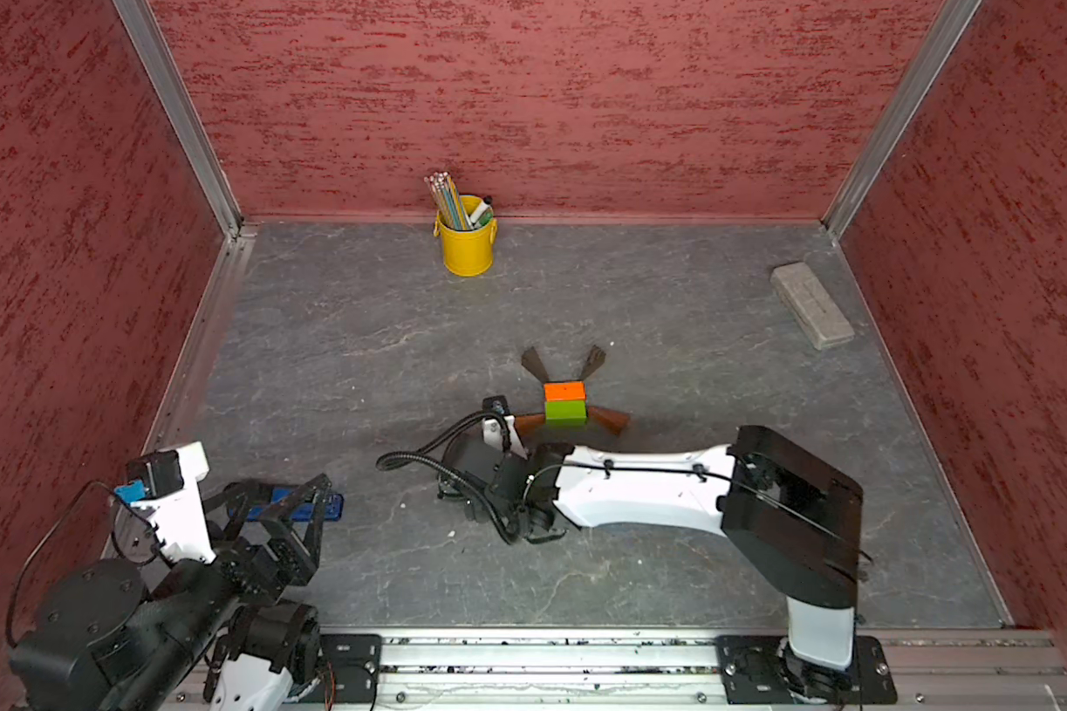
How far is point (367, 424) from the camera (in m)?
0.961
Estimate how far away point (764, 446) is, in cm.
51.0
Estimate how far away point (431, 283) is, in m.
1.140
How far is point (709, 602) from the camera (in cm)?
81.2
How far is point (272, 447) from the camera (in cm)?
93.8
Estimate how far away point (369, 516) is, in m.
0.873
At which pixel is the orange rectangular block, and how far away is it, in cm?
(554, 391), 97.0 cm
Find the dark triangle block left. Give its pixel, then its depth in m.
(531, 358), 1.013 m
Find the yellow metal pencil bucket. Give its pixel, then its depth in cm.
(468, 253), 111.9 cm
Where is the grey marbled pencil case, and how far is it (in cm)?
(804, 296), 108.6 cm
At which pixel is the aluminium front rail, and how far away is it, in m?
(420, 671), 0.765 m
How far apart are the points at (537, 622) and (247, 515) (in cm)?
40.4
